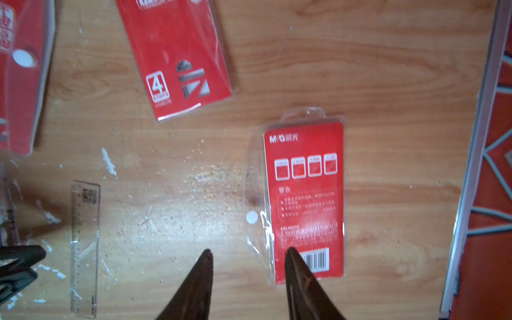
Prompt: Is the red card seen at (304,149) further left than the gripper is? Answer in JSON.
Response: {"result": false}

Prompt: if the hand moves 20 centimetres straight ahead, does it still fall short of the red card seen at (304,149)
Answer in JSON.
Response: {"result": false}

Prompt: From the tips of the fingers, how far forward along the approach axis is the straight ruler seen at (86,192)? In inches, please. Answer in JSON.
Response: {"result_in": 3.5}

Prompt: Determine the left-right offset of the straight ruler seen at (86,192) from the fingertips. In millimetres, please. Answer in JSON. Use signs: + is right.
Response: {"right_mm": -175}

